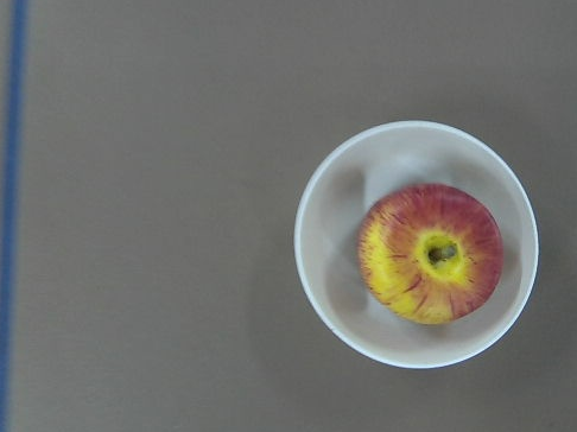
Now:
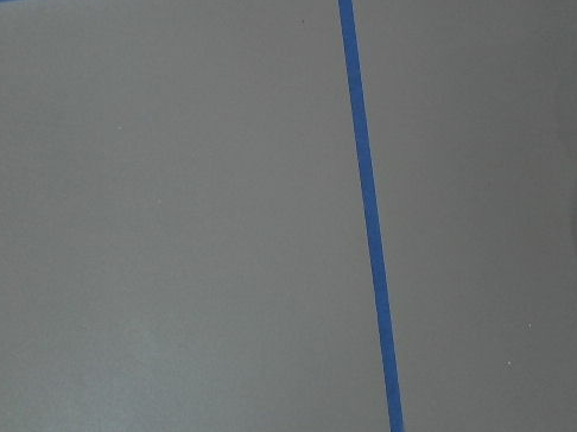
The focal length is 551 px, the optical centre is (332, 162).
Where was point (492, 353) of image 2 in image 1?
out of view
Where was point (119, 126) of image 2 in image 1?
out of view
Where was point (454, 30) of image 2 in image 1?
[98, 14]
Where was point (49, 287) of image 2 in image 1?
out of view
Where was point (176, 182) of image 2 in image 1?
out of view
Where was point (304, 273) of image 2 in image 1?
out of view
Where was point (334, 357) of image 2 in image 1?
out of view
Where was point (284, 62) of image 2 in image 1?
out of view
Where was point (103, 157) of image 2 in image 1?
out of view
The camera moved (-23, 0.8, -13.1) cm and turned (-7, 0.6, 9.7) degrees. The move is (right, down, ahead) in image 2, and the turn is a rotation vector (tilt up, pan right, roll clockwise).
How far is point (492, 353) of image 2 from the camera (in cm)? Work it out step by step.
In image 1: out of view, so can't triangulate
Estimated depth: about 41.6 cm
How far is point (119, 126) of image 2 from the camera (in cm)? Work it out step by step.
In image 1: out of view, so can't triangulate
Estimated depth: about 41.5 cm
